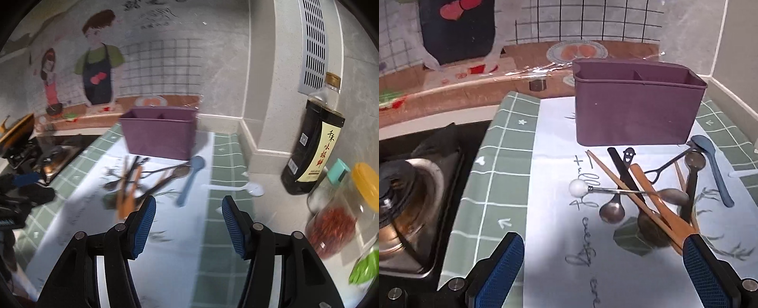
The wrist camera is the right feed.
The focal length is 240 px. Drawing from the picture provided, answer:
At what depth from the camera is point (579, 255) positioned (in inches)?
8.53

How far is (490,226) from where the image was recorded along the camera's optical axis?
237 millimetres

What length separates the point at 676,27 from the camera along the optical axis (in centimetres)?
39.9

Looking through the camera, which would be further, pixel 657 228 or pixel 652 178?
pixel 652 178

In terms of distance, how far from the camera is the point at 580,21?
393 mm

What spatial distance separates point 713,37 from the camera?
0.407m

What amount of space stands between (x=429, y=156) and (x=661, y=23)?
479mm

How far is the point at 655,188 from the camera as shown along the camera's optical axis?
0.917ft

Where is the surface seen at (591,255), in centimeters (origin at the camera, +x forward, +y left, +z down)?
(21.6, -2.1, 9.9)

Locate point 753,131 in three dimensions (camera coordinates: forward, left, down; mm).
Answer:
(334, -334, -48)

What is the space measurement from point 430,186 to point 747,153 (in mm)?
499

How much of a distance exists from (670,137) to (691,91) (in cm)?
8.3

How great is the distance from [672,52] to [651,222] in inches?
14.74

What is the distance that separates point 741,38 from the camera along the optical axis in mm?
339

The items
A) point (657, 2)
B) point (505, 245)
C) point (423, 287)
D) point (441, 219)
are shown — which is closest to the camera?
point (505, 245)

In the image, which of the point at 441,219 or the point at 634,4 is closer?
the point at 441,219

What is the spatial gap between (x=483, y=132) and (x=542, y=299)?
0.279m

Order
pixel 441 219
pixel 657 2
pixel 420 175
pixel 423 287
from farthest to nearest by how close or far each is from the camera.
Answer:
pixel 657 2 > pixel 420 175 > pixel 441 219 > pixel 423 287

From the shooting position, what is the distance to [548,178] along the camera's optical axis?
0.298 m

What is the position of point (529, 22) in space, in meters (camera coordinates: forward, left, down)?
(0.387, 0.080, -0.241)

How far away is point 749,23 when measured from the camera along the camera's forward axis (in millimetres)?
304

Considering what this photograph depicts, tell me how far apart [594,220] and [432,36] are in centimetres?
44.9
